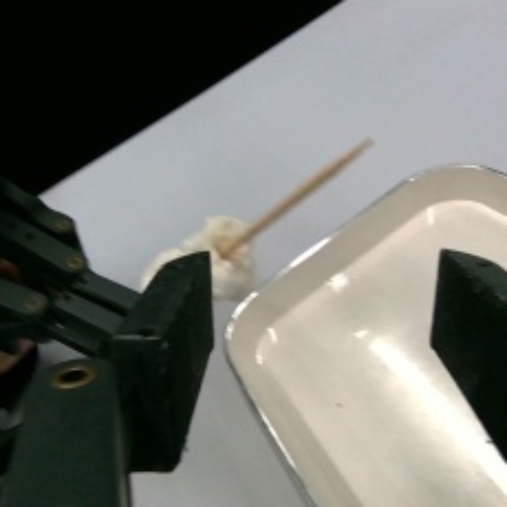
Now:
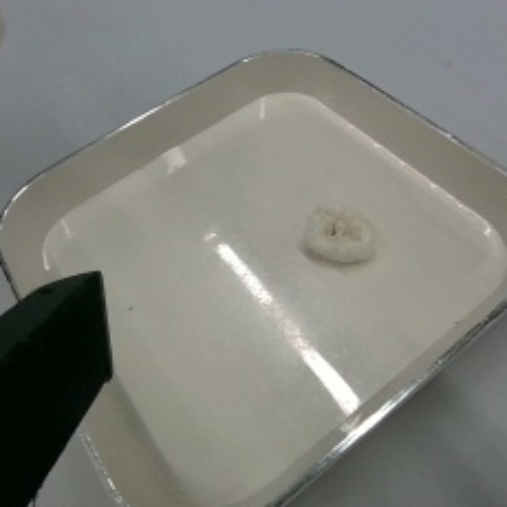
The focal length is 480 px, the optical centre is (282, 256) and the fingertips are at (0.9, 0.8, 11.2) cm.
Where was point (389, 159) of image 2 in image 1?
out of view
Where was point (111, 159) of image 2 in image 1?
[298, 282]
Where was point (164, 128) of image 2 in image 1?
[344, 248]
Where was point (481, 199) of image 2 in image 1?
out of view
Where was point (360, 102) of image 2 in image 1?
out of view
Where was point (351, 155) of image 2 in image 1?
out of view
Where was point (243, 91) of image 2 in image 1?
[411, 205]
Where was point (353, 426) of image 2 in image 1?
out of view
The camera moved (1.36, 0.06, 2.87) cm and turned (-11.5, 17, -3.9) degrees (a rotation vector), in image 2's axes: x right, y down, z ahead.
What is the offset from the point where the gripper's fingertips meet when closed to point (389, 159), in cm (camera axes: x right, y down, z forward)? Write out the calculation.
Match in image 1: out of view, so can't triangulate
Depth ≈ 18.7 cm
Right of the camera = (x - centre x) × depth / focal length = (389 - 282) × 18.7 / 480 = 4.2 cm
Down from the camera = (y - centre y) × depth / focal length = (159 - 256) × 18.7 / 480 = -3.8 cm
From the fingertips = (right, down, depth) - fingertips = (4.2, -3.8, 18.7) - (0.9, 0.8, 11.2) = (3.3, -4.6, 7.5) cm
Between the fingers? no
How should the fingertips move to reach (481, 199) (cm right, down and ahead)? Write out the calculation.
Match in image 1: out of view, so can't triangulate
Depth ≈ 16.3 cm
Right of the camera = (x - centre x) × depth / focal length = (481 - 282) × 16.3 / 480 = 6.8 cm
Down from the camera = (y - centre y) × depth / focal length = (199 - 256) × 16.3 / 480 = -1.9 cm
From the fingertips = (right, down, depth) - fingertips = (6.8, -1.9, 16.3) - (0.9, 0.8, 11.2) = (5.9, -2.7, 5.1) cm
Between the fingers? no
